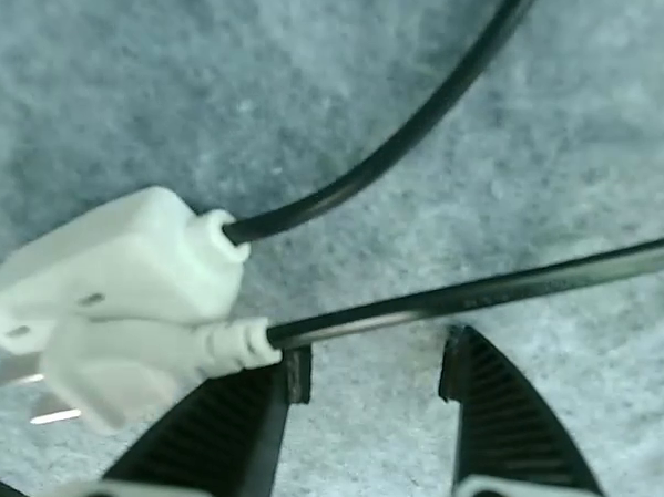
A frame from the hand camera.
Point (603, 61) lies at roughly 0.07 meters from the camera.
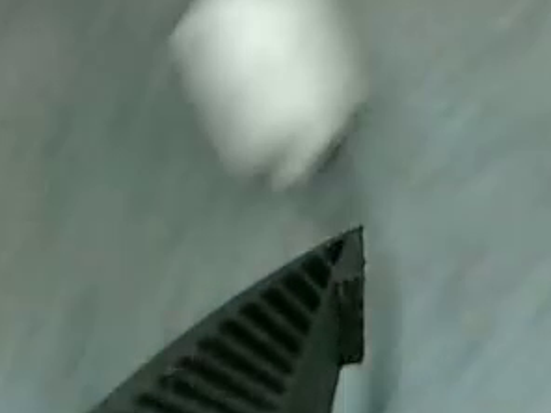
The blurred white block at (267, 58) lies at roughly 0.22 meters from the camera.
